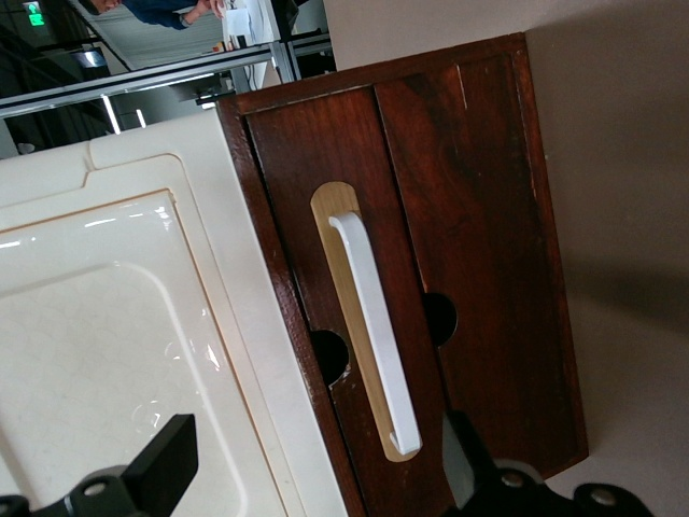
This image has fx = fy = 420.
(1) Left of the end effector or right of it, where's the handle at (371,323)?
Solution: Right, no doubt.
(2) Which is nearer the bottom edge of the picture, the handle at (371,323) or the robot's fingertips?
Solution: The robot's fingertips are nearer the bottom of the picture than the handle at (371,323).
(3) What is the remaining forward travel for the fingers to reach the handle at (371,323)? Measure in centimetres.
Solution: 8.8 cm from the fingertips.
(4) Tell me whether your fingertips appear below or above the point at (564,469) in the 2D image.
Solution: In the 2D image, the fingertips are above the point at (564,469).
